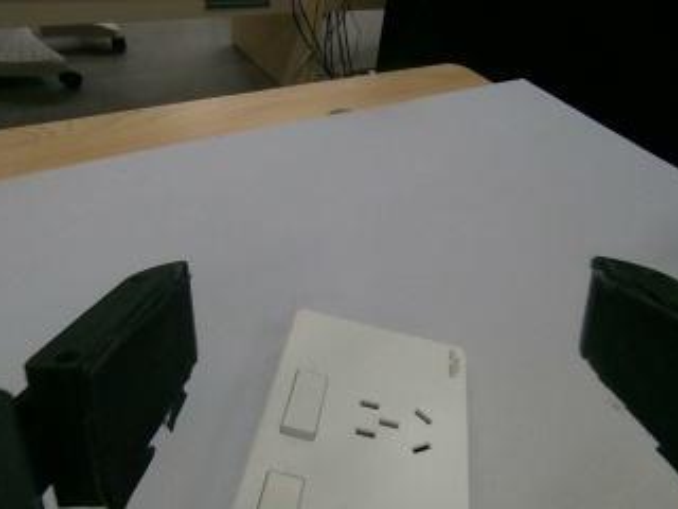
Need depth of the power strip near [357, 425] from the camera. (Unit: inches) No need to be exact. 7 in
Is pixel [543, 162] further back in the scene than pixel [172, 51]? no
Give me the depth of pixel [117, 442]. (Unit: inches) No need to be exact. 3 in
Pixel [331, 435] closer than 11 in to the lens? yes
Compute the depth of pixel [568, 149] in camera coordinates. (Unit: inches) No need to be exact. 18 in
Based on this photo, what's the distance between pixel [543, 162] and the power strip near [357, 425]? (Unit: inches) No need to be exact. 13 in
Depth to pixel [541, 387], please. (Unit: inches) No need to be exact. 10 in
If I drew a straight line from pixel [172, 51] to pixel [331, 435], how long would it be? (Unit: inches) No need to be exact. 79 in
